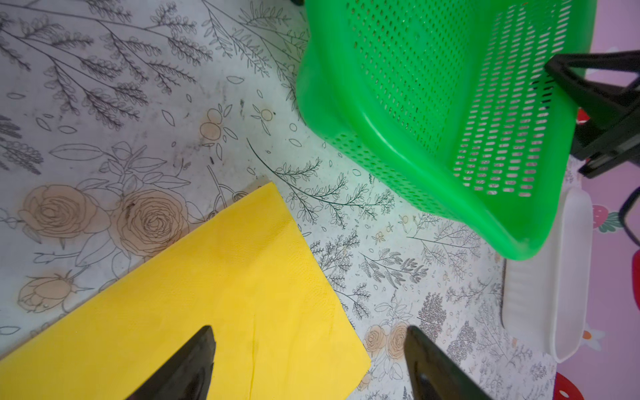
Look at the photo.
Input: Could you estimate how far the spot at pixel [489, 359] is from the camera?
1: 14.2 inches
2: 20.0 inches
Output: 1: 14.2 inches
Input: Along the viewing direction, how far away is the spot at pixel [348, 159]?
1: 11.8 inches
2: 17.0 inches
3: 5.7 inches
4: 8.2 inches
Output: 4: 8.2 inches
Input: So how far away from us is the spot at pixel [50, 26] in this picture?
1: 4.5 inches
2: 9.0 inches
Output: 1: 4.5 inches
Input: Tell me how far into the scene the spot at pixel [154, 345] sits, measured from the camera.
1: 1.5 inches
2: 2.9 inches
3: 5.5 inches
Output: 3: 5.5 inches
Input: How much is the distance from the spot at pixel [489, 359] to the spot at pixel [348, 159]?
1: 28.0 inches
2: 15.8 inches
Output: 2: 15.8 inches
Input: Between the spot at pixel [154, 345] and the spot at pixel [380, 310], how far is it?
1: 36.9 inches
2: 7.8 inches
3: 16.9 inches
4: 80.3 inches
Output: 2: 7.8 inches
Input: Give me the depth of the spot at pixel [207, 218].
1: 6.0 inches
2: 11.6 inches
3: 1.6 inches
4: 3.1 inches
Output: 1: 6.0 inches
